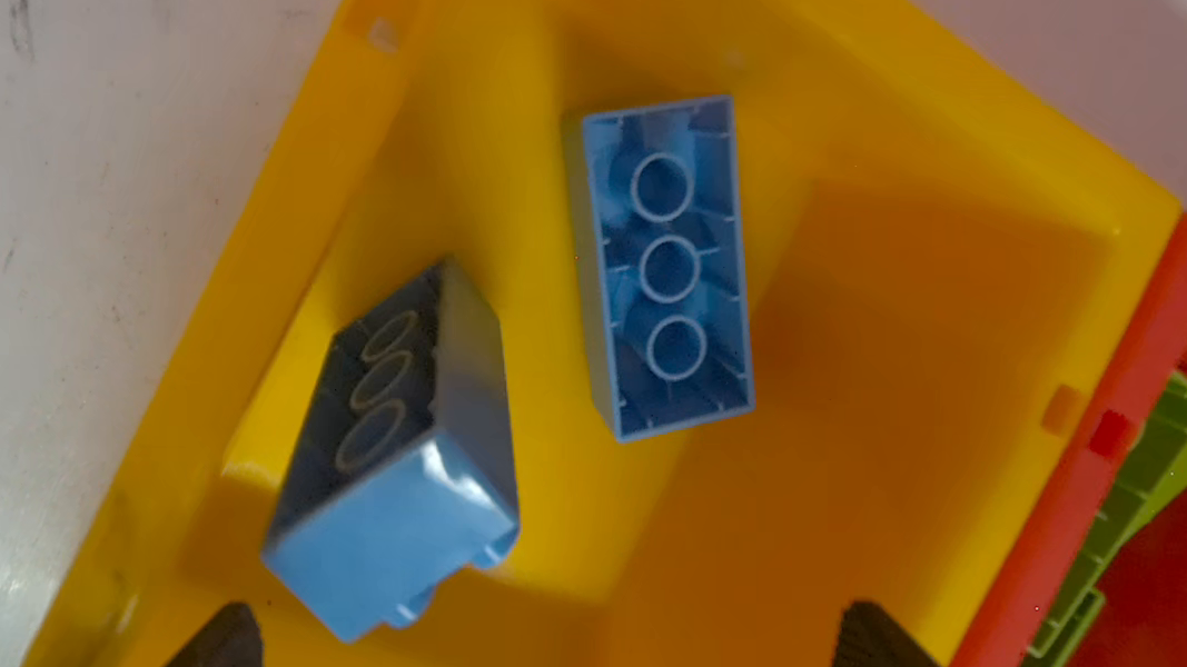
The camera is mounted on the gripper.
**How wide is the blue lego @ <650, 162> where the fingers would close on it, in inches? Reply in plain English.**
The blue lego @ <650, 162> is roughly 1.4in across.

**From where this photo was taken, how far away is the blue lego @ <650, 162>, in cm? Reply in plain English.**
The camera sees the blue lego @ <650, 162> at a depth of 15.2cm.

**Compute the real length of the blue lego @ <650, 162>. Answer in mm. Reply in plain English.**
The estimate for the length of the blue lego @ <650, 162> is 64mm.

